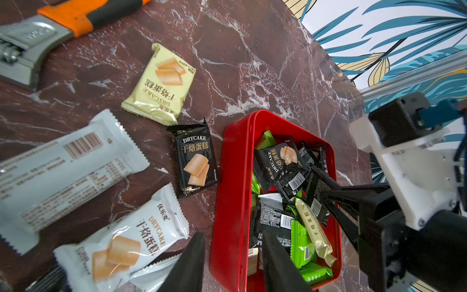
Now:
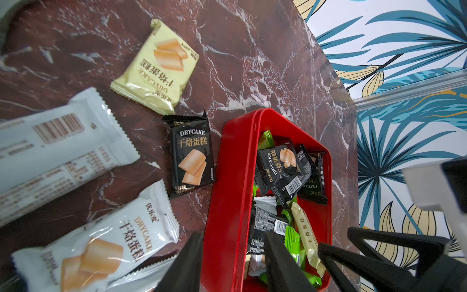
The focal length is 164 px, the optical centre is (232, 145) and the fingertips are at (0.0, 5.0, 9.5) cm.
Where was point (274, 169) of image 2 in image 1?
[275, 167]
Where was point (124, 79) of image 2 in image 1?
[132, 98]
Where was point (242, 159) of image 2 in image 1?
[242, 160]
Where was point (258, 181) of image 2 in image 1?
[260, 179]
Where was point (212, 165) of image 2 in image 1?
[215, 166]
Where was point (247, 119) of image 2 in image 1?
[244, 122]
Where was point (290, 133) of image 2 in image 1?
[289, 131]
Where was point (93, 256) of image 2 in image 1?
[116, 250]
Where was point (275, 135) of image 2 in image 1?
[275, 134]
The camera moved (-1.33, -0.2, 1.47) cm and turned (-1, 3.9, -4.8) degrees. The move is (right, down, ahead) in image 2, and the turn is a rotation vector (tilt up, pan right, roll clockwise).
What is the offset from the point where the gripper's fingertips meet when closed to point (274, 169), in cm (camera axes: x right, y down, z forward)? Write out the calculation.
Same point in image 1: (275, 167)
Lens distortion: small
Corrected for the turn = (275, 167) rotated by (1, -3.9, 4.8) degrees = (261, 167)
Shift in x = 261 - 274 = -13 px
Pixels from centre = 261 - 232 = 29 px
Depth = (focal length · move right - pixels from centre · move ahead) / shift = (164 · (-1.33) - 29 · 1.47) / (-13) = (-218.12 - 42.63) / (-13) = -260.75 / (-13) = 20.1 cm
Right of the camera ≈ 5.2 cm
Down from the camera ≈ 2.8 cm
Offset = (right, down, depth) - fingertips = (5.2, 2.8, 20.1) - (0.0, 5.0, 9.5) = (5.2, -2.2, 10.6) cm
If I closed now, would that point be between the fingertips? no
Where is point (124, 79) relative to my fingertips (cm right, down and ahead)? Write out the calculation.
Same point in image 1: (132, 98)
Lens distortion: small
Corrected for the turn = (132, 98) rotated by (1, -3.9, 4.8) degrees = (120, 84)
Shift in y = 84 - 79 = 5 px, too small to triangulate
Estimated depth ≈ 13.2 cm
Right of the camera ≈ -8.7 cm
Down from the camera ≈ -5.0 cm
Offset = (right, down, depth) - fingertips = (-8.7, -5.0, 13.2) - (0.0, 5.0, 9.5) = (-8.7, -10.0, 3.7) cm
If I closed now, would that point be between the fingertips? no
